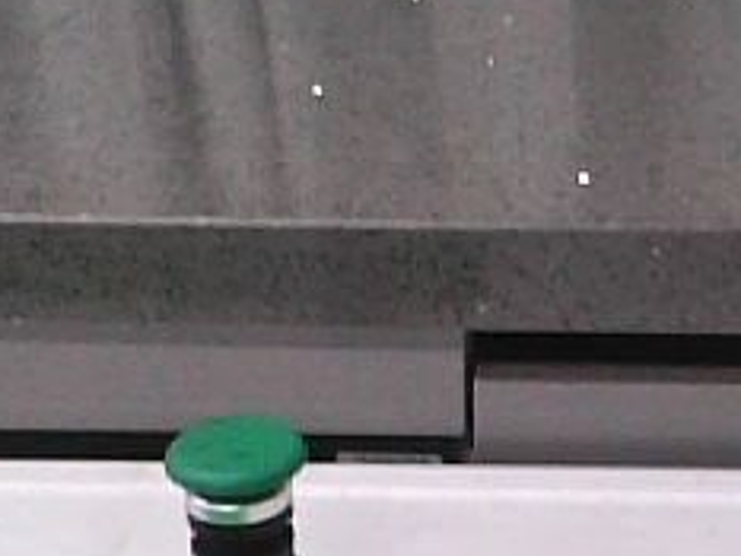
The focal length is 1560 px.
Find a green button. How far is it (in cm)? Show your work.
Location: (233, 455)
Opposite edges: (166, 459), (303, 459)
Size in the image = 303 - 166 = 137 px
Actual size ~ 3.7 cm
Distance = focal length * actual size / size in the image = 1560 * 3.7 / 137 = 42.1 cm
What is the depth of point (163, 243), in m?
0.535
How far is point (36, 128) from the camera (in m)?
0.629
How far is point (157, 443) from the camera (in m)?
0.587
